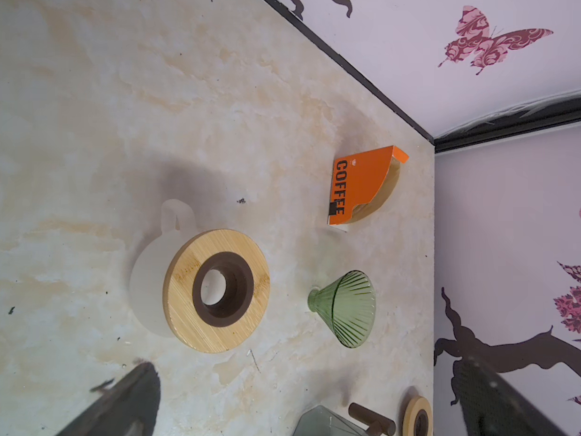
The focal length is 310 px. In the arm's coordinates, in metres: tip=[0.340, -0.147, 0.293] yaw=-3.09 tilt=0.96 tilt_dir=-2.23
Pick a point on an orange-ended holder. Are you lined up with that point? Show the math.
Orange-ended holder: pixel (366, 173)
Going straight down, the gripper lands at: (96, 310)
Gap right in the picture ≈ 0.329 m
Gap up in the picture ≈ 0.176 m
Picture right, in the arm's axes = (cos(yaw), sin(yaw)) = (cos(-3.09), sin(-3.09)) = (-0.999, -0.052)
Picture up, in the arm's axes = (-sin(yaw), cos(yaw)) = (0.052, -0.999)
Move = gap right × picture right + gap up × picture up = 0.329 × (-0.999, -0.052) + 0.176 × (0.052, -0.999) = (-0.320, -0.193) m
New position = tip + move = (0.340, -0.147) + (-0.320, -0.193) = (0.020, -0.340) m
Length of the move = √((-0.320)² + (-0.193)²) = 0.374 m
Lined up (within 0.02 m)? 0.374 ≥ 0.02, so no
